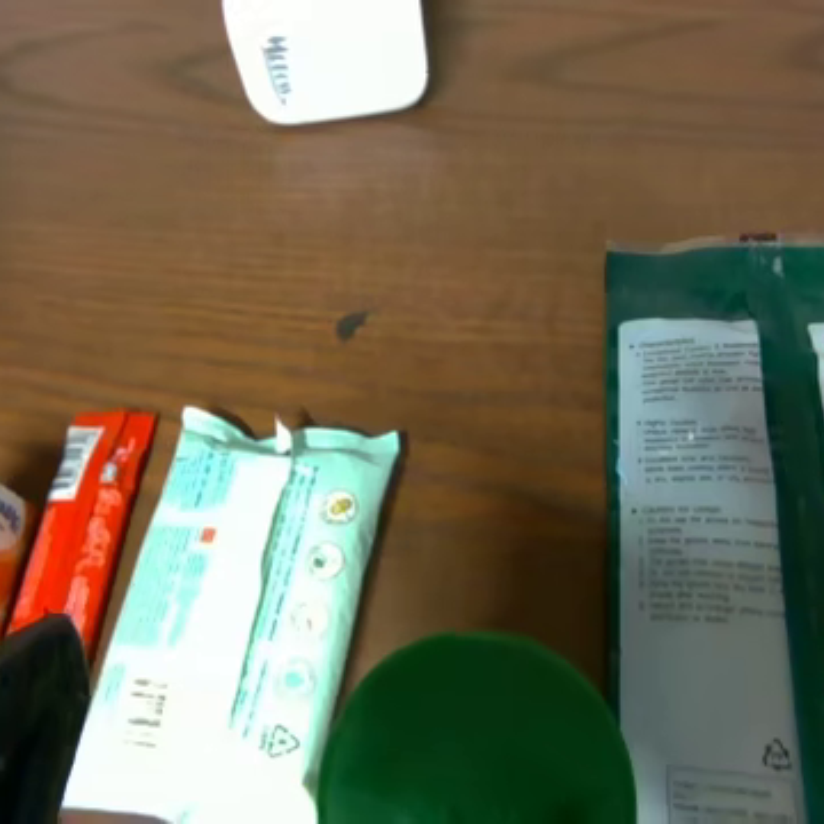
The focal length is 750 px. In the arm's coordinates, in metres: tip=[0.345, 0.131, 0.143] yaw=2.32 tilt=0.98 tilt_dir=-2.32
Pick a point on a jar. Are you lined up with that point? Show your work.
Jar: pixel (479, 745)
Where the gripper would land if lowered straight down: (483, 747)
Gap right in the picture ≈ 0.000 m
Gap up in the picture ≈ 0.000 m
Picture right, in the arm's axes = (cos(yaw), sin(yaw)) = (cos(2.32), sin(2.32)) = (-0.681, 0.732)
Picture up, in the arm's axes = (-sin(yaw), cos(yaw)) = (-0.732, -0.681)
Move = gap right * picture right + gap up * picture up = 0.000 * (-0.681, 0.732) + 0.000 * (-0.732, -0.681) = (0.000, 0.000) m
New position = tip + move = (0.345, 0.131) + (0.000, 0.000) = (0.345, 0.131) m
Distance to move = sqrt(0.000^2 + 0.000^2) = 0.000 m
Lined up (within 0.02 m)? 0.000 < 0.02, so yes
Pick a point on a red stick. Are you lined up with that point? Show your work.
Red stick: pixel (92, 539)
Where the gripper would land if lowered straight down: (483, 747)
Gap right in the picture ≈ -0.144 m
Gap up in the picture ≈ 0.076 m
Picture right, in the arm's axes = (cos(yaw), sin(yaw)) = (cos(2.32), sin(2.32)) = (-0.681, 0.732)
Picture up, in the arm's axes = (-sin(yaw), cos(yaw)) = (-0.732, -0.681)
Move = gap right * picture right + gap up * picture up = -0.144 * (-0.681, 0.732) + 0.076 * (-0.732, -0.681) = (0.042, -0.157) m
New position = tip + move = (0.345, 0.131) + (0.042, -0.157) = (0.387, -0.026) m
Distance to move = sqrt(0.042^2 + (-0.157)^2) = 0.163 m
Lined up (within 0.02 m)? 0.163 >= 0.02, so no
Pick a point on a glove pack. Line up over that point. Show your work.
Glove pack: pixel (799, 527)
Where the gripper would land if lowered straight down: (483, 747)
Gap right in the picture ≈ 0.098 m
Gap up in the picture ≈ 0.071 m
Picture right, in the arm's axes = (cos(yaw), sin(yaw)) = (cos(2.32), sin(2.32)) = (-0.681, 0.732)
Picture up, in the arm's axes = (-sin(yaw), cos(yaw)) = (-0.732, -0.681)
Move = gap right * picture right + gap up * picture up = 0.098 * (-0.681, 0.732) + 0.071 * (-0.732, -0.681) = (-0.119, 0.023) m
New position = tip + move = (0.345, 0.131) + (-0.119, 0.023) = (0.226, 0.154) m
Distance to move = sqrt((-0.119)^2 + 0.023^2) = 0.121 m
Lined up already (within 0.02 m)? 0.121 >= 0.02, so no
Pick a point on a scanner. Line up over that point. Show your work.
Scanner: pixel (323, 58)
Where the gripper would land if lowered straight down: (483, 747)
Gap right in the picture ≈ -0.072 m
Gap up in the picture ≈ 0.296 m
Picture right, in the arm's axes = (cos(yaw), sin(yaw)) = (cos(2.32), sin(2.32)) = (-0.681, 0.732)
Picture up, in the arm's axes = (-sin(yaw), cos(yaw)) = (-0.732, -0.681)
Move = gap right * picture right + gap up * picture up = -0.072 * (-0.681, 0.732) + 0.296 * (-0.732, -0.681) = (-0.168, -0.254) m
New position = tip + move = (0.345, 0.131) + (-0.168, -0.254) = (0.177, -0.123) m
Distance to move = sqrt((-0.168)^2 + (-0.254)^2) = 0.305 m
Lined up already (within 0.02 m)? 0.305 >= 0.02, so no
